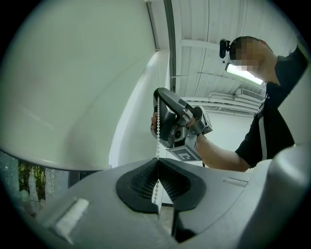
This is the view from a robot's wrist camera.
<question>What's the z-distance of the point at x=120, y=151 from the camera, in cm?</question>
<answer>about 28.7 centimetres</answer>
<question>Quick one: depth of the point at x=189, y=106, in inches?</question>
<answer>about 7.3 inches</answer>
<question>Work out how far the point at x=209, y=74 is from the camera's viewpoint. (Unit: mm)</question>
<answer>about 1241 millimetres</answer>
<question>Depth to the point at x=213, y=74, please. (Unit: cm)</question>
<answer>about 121.2 centimetres</answer>
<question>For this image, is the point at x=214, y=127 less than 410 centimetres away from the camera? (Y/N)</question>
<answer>Y</answer>
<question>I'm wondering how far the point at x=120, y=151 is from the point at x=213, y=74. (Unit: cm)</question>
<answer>about 209.2 centimetres</answer>
